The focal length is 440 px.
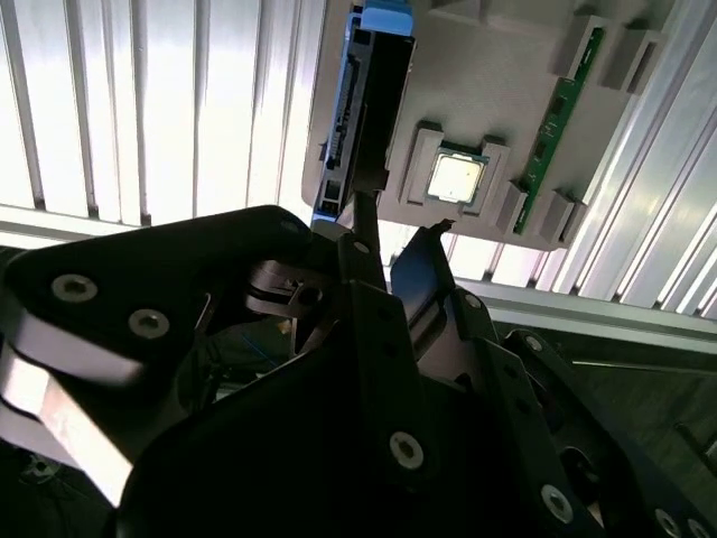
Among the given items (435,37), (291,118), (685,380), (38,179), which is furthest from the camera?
(685,380)

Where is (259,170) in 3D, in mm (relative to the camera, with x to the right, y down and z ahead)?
(-72, -70, 325)

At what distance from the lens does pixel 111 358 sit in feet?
0.210

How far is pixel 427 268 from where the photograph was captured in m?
0.136

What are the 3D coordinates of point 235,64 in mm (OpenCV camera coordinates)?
(-80, -133, 290)

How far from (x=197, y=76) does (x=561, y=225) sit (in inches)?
10.65

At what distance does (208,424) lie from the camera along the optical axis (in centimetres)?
6.5

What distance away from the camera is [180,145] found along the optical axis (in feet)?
1.035

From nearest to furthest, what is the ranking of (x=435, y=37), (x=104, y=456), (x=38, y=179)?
(x=104, y=456) < (x=435, y=37) < (x=38, y=179)

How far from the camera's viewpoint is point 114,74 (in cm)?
29.2

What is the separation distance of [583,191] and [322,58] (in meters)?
0.209

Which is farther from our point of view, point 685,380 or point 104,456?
point 685,380

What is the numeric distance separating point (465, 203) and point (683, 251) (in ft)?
0.643

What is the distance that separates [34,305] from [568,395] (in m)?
0.106

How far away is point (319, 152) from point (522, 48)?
148 millimetres

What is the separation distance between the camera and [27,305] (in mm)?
63

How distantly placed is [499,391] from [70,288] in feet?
0.252

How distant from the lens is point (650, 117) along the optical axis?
0.306 m

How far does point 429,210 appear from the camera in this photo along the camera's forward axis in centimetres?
32.9

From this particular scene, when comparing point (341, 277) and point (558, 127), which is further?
point (558, 127)

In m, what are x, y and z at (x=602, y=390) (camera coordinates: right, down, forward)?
(0.771, 0.391, 1.384)

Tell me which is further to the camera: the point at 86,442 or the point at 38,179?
the point at 38,179

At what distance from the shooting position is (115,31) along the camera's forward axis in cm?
28.0
